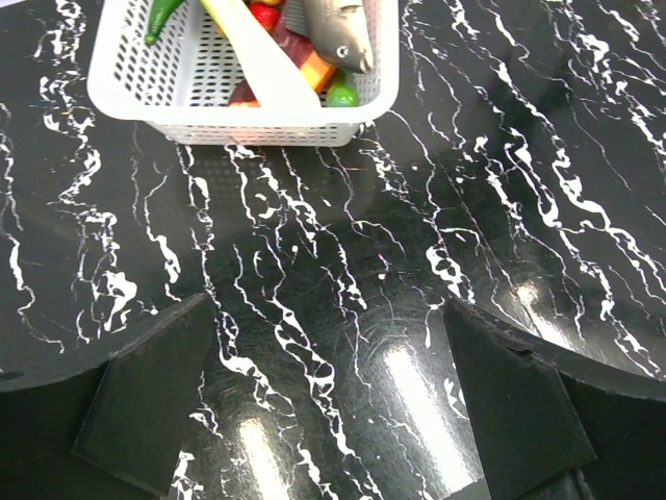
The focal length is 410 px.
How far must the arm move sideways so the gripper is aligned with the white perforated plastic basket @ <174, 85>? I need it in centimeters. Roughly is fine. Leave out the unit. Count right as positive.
-18
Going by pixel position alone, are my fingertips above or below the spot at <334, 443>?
above
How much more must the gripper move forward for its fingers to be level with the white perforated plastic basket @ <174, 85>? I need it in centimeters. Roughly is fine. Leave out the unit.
35
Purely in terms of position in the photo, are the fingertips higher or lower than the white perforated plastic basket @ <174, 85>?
lower
